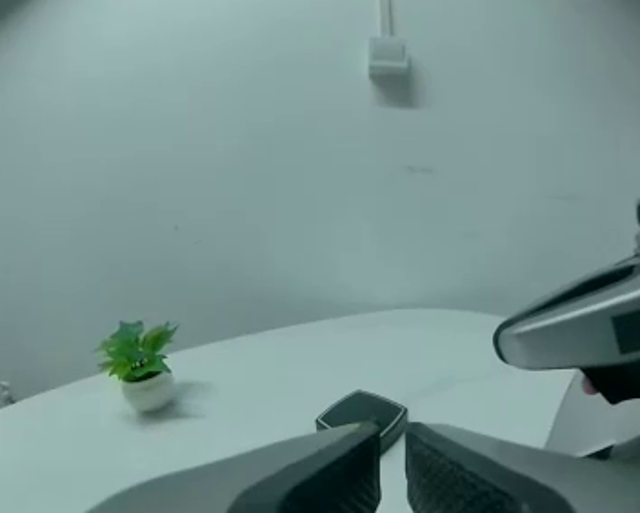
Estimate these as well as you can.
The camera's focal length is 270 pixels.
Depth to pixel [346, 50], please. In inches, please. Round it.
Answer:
23in
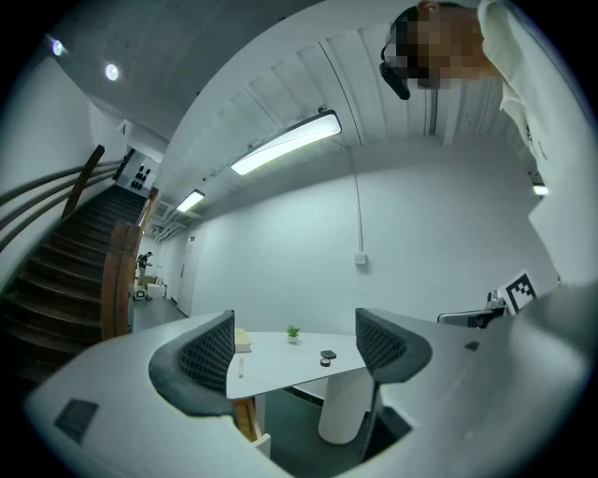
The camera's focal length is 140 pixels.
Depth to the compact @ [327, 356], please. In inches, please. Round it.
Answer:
23in
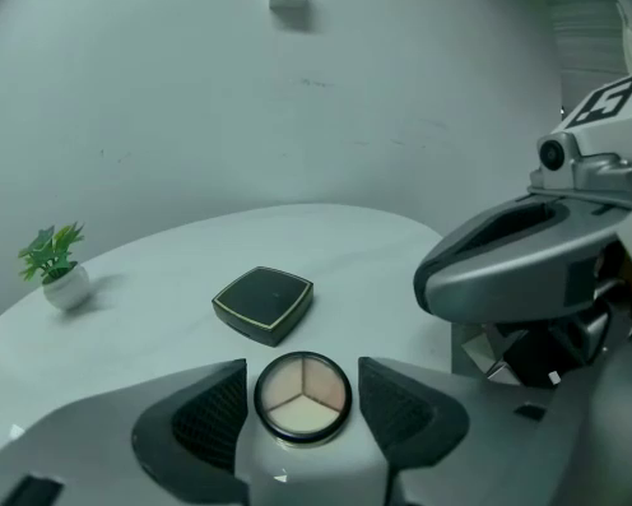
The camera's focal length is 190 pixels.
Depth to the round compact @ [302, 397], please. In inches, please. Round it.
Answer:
3in
